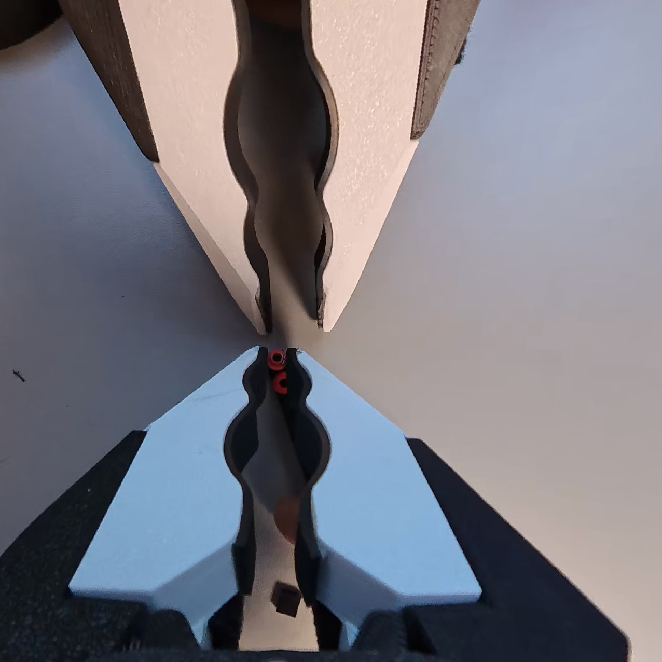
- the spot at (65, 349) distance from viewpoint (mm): 149
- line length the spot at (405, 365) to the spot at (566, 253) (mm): 72
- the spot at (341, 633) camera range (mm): 139
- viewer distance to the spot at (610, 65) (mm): 186
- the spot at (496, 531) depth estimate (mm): 73
